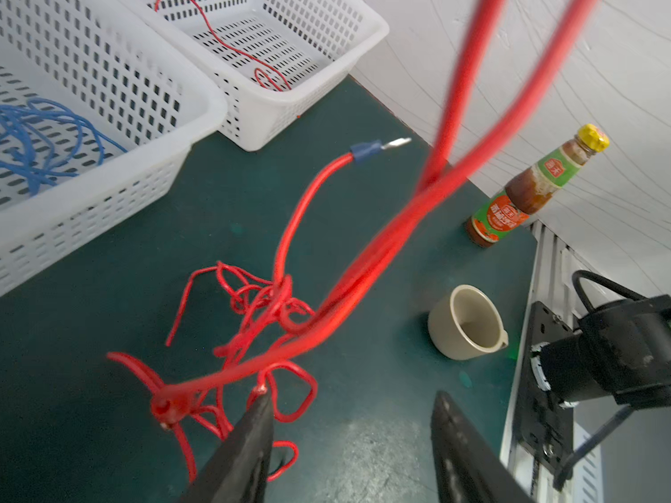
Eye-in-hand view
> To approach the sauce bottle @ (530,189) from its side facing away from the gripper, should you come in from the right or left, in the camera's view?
Right
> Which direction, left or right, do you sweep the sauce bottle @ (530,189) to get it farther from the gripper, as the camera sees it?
Right
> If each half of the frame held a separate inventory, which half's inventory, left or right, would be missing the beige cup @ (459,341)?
Left
